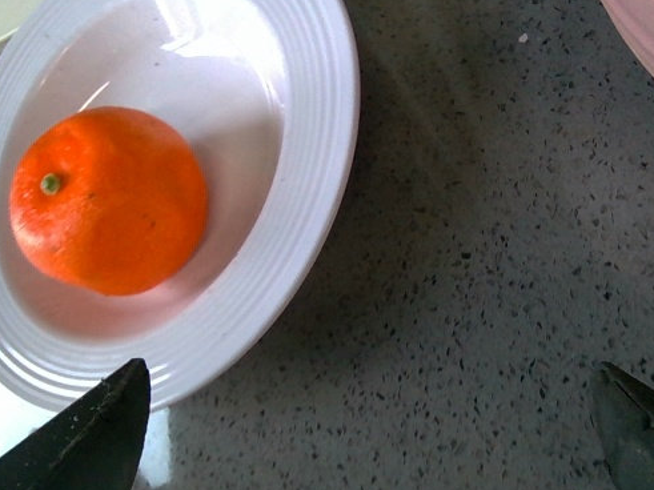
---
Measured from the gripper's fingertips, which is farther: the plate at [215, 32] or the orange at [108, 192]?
plate
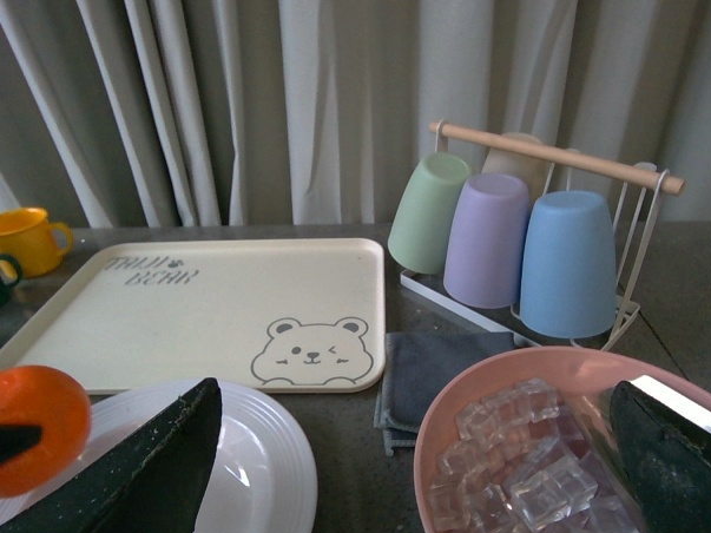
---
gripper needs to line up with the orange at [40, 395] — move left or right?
left
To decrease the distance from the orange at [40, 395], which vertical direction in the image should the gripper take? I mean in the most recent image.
down
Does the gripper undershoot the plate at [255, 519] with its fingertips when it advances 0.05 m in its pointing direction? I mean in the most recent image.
Yes
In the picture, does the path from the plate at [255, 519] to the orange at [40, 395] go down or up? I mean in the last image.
up
